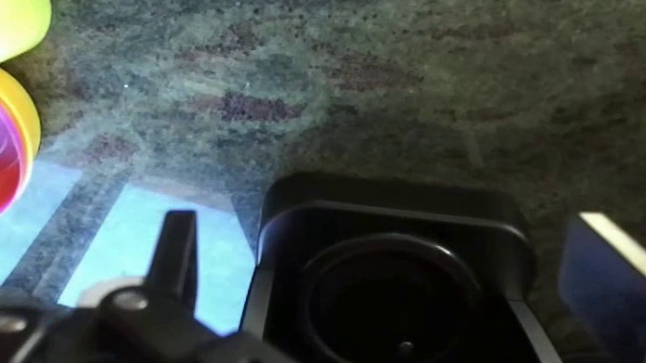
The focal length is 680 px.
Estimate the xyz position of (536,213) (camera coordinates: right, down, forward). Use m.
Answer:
(0.156, 0.023, 0.523)

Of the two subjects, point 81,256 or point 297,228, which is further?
point 81,256

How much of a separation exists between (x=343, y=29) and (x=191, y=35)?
104mm

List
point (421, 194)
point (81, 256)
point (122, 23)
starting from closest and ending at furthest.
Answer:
point (122, 23) → point (421, 194) → point (81, 256)

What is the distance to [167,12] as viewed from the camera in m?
0.46

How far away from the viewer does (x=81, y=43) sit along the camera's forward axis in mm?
466

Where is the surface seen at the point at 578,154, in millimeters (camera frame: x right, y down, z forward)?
(177, -19, 499)

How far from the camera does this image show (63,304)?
0.58 m

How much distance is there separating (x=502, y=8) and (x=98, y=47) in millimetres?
274

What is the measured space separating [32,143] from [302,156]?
194 mm

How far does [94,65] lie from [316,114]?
0.16 meters

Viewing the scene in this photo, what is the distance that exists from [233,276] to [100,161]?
143 mm

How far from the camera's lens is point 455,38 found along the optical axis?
18.13 inches

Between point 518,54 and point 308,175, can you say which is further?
point 308,175

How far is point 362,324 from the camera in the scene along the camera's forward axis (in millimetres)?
524

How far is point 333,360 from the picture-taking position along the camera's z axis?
53.5 centimetres

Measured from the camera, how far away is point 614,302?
0.479 feet

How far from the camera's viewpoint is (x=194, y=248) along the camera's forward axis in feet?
0.47

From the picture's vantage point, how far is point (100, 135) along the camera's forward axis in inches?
19.69

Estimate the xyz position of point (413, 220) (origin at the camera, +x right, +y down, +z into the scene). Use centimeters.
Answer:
(6.1, 2.7, 48.0)

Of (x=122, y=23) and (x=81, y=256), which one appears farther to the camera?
(x=81, y=256)

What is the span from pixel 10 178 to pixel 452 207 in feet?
1.04

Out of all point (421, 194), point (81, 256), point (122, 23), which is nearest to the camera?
point (122, 23)
